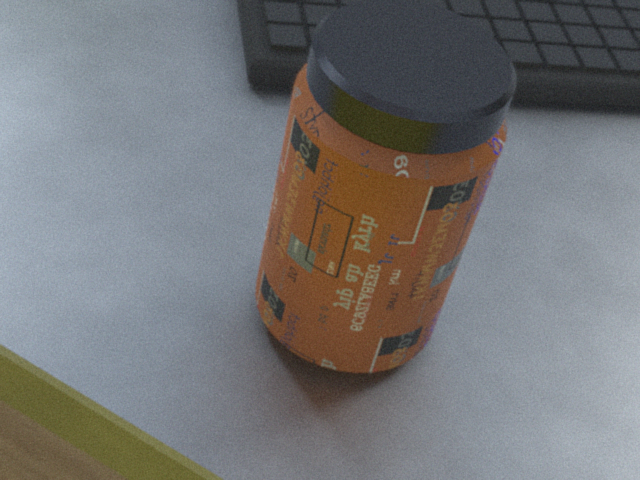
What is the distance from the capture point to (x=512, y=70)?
0.308 meters

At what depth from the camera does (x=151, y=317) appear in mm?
365

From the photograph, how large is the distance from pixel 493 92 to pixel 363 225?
54 millimetres

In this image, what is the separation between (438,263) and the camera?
327mm

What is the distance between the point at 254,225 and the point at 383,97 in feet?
0.435

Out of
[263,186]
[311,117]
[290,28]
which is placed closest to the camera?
[311,117]

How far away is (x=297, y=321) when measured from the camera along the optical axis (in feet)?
1.139

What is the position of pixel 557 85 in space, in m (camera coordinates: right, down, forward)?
(0.112, -0.073, 0.494)

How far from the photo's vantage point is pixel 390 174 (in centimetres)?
29.5

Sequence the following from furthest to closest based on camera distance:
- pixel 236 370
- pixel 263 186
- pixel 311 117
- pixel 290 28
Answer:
1. pixel 290 28
2. pixel 263 186
3. pixel 236 370
4. pixel 311 117

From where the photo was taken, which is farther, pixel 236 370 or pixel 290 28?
pixel 290 28

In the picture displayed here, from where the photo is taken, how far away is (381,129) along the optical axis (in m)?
0.289

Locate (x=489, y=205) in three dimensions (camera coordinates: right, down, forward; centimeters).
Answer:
(7.1, -1.4, 44.1)

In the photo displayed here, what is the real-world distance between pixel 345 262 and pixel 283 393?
2.26 inches

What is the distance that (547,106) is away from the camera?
50.1 cm

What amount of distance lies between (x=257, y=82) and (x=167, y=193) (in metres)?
0.085

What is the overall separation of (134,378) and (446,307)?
0.395ft

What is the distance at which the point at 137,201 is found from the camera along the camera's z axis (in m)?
0.405

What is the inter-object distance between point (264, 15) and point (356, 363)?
0.204 meters

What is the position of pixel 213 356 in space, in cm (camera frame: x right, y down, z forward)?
(-3.6, 4.0, 35.7)

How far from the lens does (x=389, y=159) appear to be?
0.295 meters
